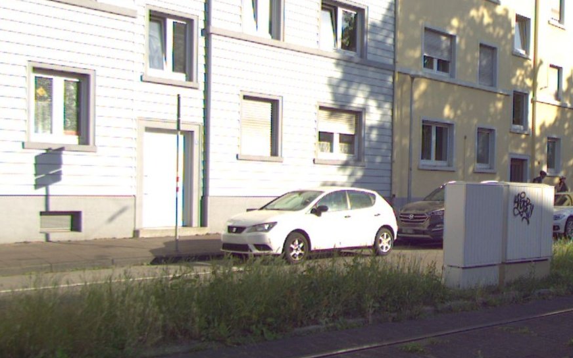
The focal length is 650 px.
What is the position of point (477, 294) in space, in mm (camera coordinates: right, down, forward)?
(2425, 1411, 7976)

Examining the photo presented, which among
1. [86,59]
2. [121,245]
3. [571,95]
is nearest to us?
[121,245]

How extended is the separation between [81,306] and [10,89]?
353 inches

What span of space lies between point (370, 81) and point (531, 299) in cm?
1188

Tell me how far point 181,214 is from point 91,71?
374 cm

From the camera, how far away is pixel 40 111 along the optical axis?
14314 millimetres

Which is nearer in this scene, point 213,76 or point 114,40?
point 114,40

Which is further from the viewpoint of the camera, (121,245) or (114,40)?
(114,40)

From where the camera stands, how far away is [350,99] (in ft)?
62.1

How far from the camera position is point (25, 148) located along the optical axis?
13894mm

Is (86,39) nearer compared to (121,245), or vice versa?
(121,245)

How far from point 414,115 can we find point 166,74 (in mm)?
8216

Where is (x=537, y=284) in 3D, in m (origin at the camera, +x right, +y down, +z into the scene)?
(3.42, 1.38, 8.45)

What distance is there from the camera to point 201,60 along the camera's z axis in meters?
16.3

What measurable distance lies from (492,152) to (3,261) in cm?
1705

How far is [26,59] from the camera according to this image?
45.7 ft

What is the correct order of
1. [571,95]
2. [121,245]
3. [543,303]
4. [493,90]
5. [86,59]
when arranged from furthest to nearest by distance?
[571,95]
[493,90]
[86,59]
[121,245]
[543,303]

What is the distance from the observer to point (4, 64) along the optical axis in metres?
13.7

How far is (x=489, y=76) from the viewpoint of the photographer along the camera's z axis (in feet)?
76.0

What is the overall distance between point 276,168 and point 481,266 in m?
9.45

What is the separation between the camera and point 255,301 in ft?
22.2

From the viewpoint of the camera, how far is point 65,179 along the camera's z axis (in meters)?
14.3

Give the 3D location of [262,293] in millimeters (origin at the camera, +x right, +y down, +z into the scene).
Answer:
(-218, 1125, 6785)
